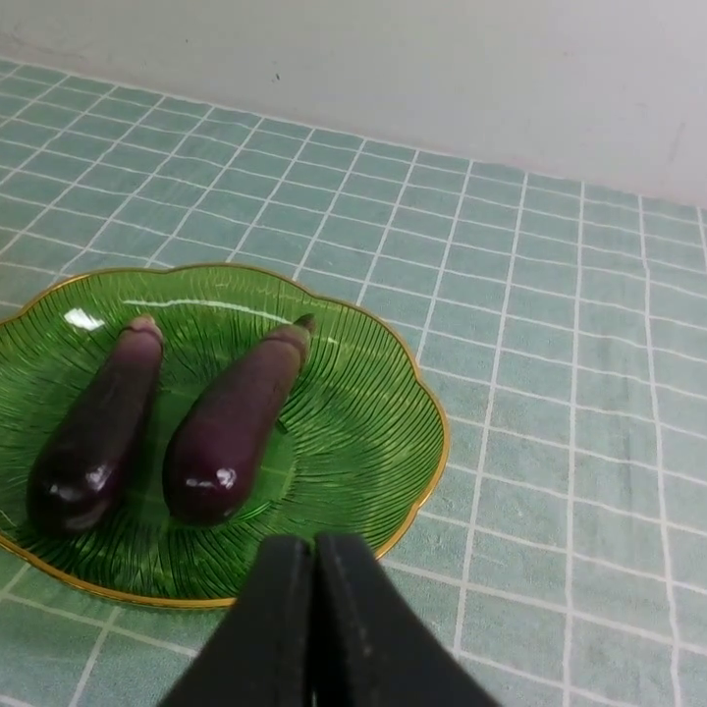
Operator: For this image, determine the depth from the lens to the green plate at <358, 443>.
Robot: 488 millimetres
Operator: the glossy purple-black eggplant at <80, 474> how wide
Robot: 40 millimetres
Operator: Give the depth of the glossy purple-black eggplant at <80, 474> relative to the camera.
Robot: 406 millimetres
